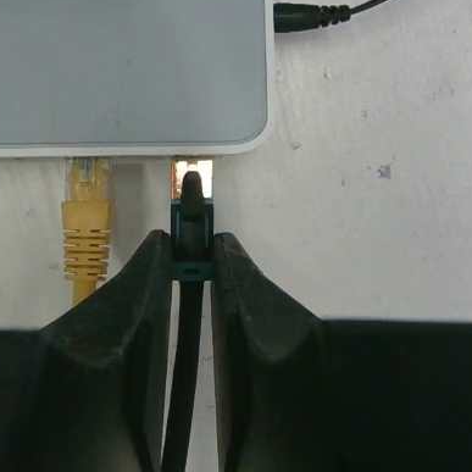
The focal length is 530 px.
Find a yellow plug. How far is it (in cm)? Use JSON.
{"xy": [88, 206], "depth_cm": 13.8}
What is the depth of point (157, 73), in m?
0.138
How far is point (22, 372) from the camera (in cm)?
3.3
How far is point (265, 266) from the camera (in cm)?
17.8
